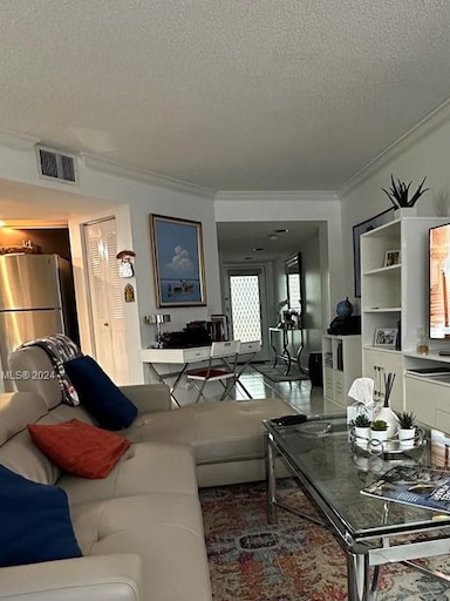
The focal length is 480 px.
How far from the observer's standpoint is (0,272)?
572 cm

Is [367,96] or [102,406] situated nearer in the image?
[102,406]

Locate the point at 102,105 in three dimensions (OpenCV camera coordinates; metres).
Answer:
(-0.78, -1.25, 3.55)

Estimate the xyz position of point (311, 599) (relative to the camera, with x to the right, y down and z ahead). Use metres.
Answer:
(0.31, 1.09, 1.59)

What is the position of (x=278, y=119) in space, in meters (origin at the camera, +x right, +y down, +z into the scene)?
(0.41, -1.29, 3.77)

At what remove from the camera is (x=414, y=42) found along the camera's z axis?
2708mm

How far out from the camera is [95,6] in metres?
2.46

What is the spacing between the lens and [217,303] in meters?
5.92

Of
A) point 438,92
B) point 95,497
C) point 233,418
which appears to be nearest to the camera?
point 95,497

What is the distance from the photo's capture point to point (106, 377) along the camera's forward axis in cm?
290

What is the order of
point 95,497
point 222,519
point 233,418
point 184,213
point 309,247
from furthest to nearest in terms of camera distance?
point 309,247
point 184,213
point 233,418
point 222,519
point 95,497

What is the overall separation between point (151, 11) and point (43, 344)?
5.53ft

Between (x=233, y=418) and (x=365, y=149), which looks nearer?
(x=233, y=418)

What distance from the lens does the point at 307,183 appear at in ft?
18.4

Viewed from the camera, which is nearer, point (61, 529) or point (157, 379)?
point (61, 529)

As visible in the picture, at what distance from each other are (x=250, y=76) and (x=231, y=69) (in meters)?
0.14

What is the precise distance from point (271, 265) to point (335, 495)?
901 centimetres

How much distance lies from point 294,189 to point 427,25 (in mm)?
3309

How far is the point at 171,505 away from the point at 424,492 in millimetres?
852

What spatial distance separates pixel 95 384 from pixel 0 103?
204 cm

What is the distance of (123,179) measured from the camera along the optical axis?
202 inches

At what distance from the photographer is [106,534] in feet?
4.71

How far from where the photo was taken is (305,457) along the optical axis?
1836 millimetres
